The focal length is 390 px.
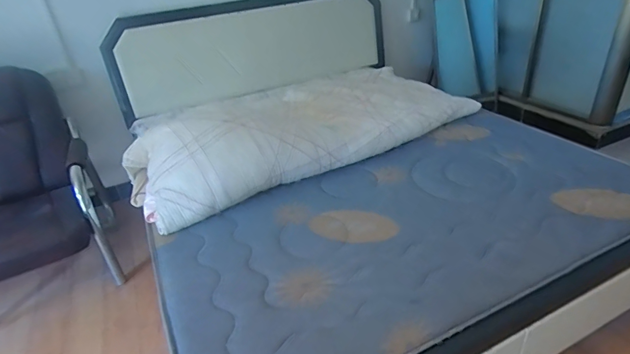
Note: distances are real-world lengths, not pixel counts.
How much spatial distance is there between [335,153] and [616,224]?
95.9cm

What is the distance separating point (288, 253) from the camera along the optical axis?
3.942ft

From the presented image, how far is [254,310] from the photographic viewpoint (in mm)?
1050

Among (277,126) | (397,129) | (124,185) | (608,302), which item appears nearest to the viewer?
(608,302)

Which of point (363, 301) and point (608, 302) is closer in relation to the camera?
point (363, 301)

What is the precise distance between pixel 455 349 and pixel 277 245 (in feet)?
1.90

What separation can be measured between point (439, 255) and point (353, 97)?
105.8 cm

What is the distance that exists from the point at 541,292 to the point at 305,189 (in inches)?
33.87

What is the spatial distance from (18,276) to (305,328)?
127.8cm

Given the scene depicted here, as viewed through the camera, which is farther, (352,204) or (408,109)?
(408,109)

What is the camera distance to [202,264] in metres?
1.19

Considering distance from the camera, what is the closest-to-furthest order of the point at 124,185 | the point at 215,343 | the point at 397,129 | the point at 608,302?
1. the point at 215,343
2. the point at 608,302
3. the point at 397,129
4. the point at 124,185

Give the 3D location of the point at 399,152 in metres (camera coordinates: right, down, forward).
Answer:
(0.372, -0.107, 1.708)

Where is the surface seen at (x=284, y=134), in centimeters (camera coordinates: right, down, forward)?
(-11.9, -16.9, 153.5)

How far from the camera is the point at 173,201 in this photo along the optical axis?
1376mm

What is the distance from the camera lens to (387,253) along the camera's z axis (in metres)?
1.19

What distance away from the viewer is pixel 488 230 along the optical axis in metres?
1.25

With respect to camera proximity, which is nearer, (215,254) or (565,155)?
(215,254)

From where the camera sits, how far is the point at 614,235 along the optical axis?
3.806 ft

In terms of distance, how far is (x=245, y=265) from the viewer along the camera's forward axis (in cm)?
116.9

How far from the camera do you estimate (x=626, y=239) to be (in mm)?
1143

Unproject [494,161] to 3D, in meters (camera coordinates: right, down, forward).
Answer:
(0.731, -0.065, 1.582)

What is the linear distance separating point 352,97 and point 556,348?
1.34m
